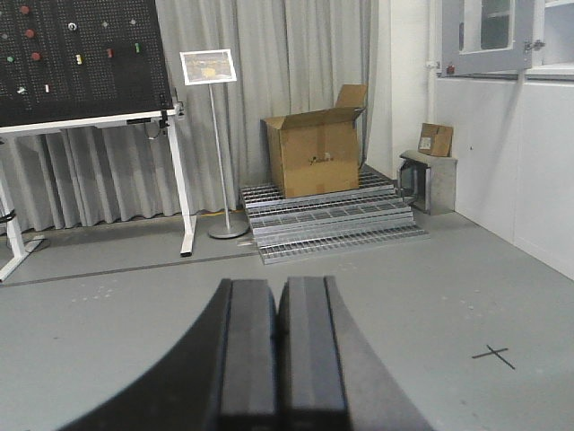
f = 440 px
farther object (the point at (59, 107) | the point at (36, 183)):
The point at (36, 183)
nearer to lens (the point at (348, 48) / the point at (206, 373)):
The point at (206, 373)
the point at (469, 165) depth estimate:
2.70 metres
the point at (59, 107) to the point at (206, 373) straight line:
2.58 metres
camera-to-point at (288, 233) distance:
2.56 metres
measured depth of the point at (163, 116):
2.37 metres
